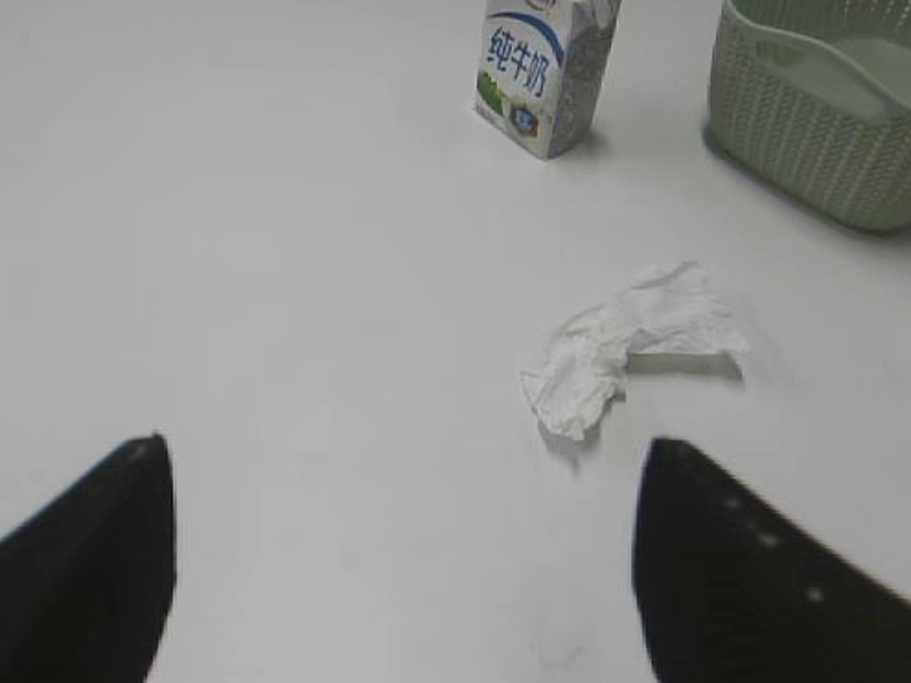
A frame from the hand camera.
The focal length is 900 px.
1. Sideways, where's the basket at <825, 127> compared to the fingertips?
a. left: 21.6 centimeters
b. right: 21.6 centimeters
b
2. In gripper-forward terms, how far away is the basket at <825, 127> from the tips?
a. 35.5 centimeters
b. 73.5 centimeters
a
